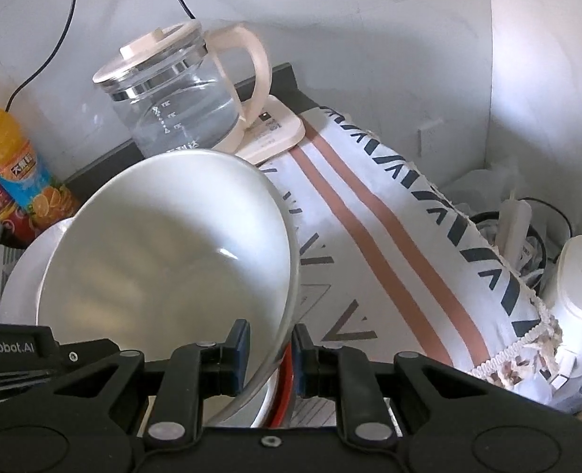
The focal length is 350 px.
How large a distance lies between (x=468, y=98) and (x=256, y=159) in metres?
0.659

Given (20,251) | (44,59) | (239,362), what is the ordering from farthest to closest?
(20,251)
(44,59)
(239,362)

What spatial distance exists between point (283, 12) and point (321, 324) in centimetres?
48.6

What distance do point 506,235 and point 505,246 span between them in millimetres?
27

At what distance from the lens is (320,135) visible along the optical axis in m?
0.446

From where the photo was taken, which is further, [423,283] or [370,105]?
[370,105]

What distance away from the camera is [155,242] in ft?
0.604

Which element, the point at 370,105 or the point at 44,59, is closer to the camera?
the point at 44,59

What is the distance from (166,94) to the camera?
0.353 m

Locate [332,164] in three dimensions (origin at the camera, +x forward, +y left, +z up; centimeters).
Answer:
(40.3, -4.9, 8.4)

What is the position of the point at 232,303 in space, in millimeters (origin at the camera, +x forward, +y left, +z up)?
(178, 31, -35)

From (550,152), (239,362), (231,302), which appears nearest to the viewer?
(239,362)

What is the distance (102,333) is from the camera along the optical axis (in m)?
0.163

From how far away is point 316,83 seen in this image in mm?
600

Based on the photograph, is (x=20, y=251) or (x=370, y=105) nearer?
(x=20, y=251)

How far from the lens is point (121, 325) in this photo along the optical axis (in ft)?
0.570

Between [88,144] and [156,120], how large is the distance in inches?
8.84

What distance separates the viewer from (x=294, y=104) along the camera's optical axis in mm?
527

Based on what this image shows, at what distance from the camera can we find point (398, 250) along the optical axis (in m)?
0.302

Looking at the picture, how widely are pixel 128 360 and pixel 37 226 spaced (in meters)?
0.530

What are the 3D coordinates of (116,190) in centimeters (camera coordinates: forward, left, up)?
(16.9, 9.2, 2.5)

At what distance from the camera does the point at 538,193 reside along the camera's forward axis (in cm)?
77.5

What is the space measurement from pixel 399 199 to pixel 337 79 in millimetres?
381
